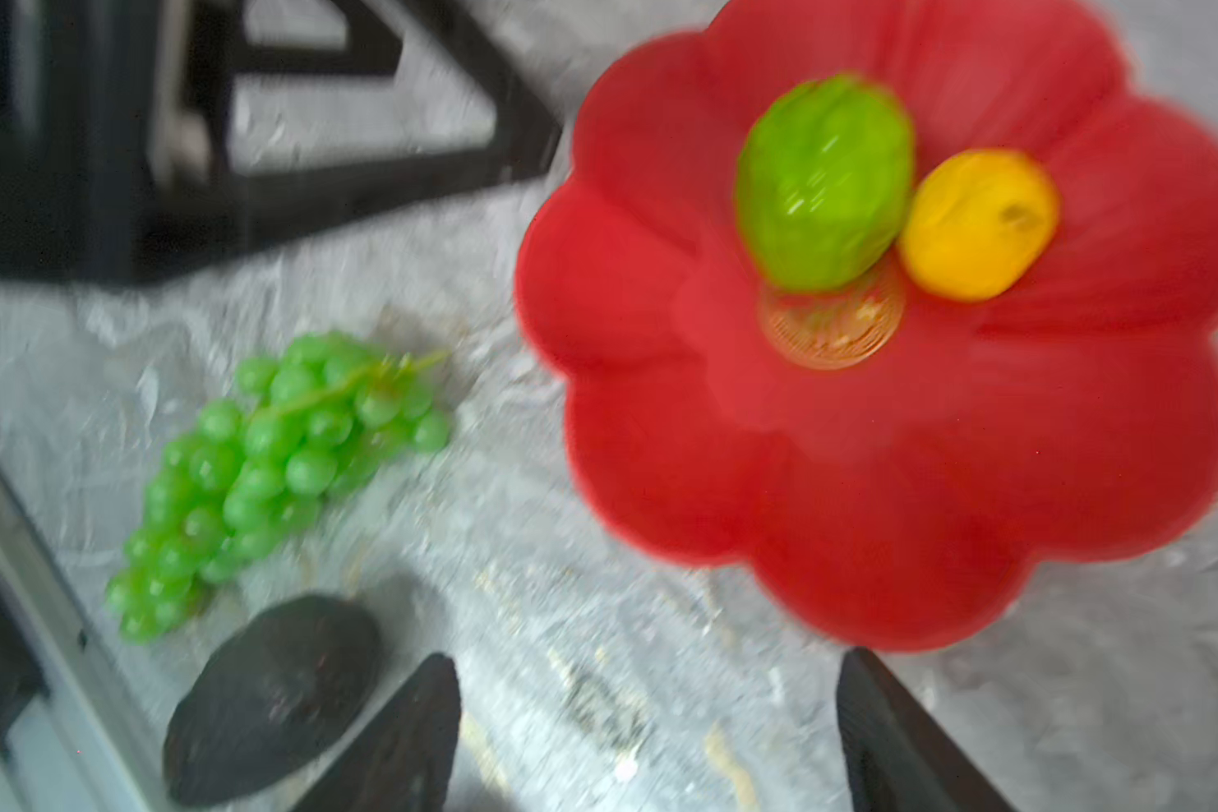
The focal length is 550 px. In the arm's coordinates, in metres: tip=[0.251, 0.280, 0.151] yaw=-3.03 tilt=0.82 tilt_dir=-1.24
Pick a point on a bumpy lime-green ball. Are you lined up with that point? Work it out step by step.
Bumpy lime-green ball: at (827, 152)
Spot straight below the gripper: (715, 616)
Offset right in the image ≈ 0.052 m
Offset up in the image ≈ 0.145 m
Image right, in the arm's axes = (cos(yaw), sin(yaw)) = (cos(-3.03), sin(-3.03)) = (-0.994, -0.111)
Image up, in the arm's axes = (-sin(yaw), cos(yaw)) = (0.111, -0.994)
Move = offset right × image right + offset up × image up = 0.052 × (-0.994, -0.111) + 0.145 × (0.111, -0.994) = (-0.036, -0.150) m
Target = tip + move = (0.251, 0.280) + (-0.036, -0.150) = (0.215, 0.130) m
Distance to move = √((-0.036)² + (-0.150)²) = 0.154 m
Lined up (within 0.02 m)? 0.154 ≥ 0.02, so no
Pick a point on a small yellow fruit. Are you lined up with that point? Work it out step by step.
Small yellow fruit: at (986, 203)
Spot straight below the gripper: (715, 616)
Offset right in the image ≈ 0.105 m
Offset up in the image ≈ 0.129 m
Image right, in the arm's axes = (cos(yaw), sin(yaw)) = (cos(-3.03), sin(-3.03)) = (-0.994, -0.111)
Image up, in the arm's axes = (-sin(yaw), cos(yaw)) = (0.111, -0.994)
Move = offset right × image right + offset up × image up = 0.105 × (-0.994, -0.111) + 0.129 × (0.111, -0.994) = (-0.090, -0.140) m
Target = tip + move = (0.251, 0.280) + (-0.090, -0.140) = (0.161, 0.140) m
Distance to move = √((-0.090)² + (-0.140)²) = 0.166 m
Lined up (within 0.02 m)? 0.166 ≥ 0.02, so no
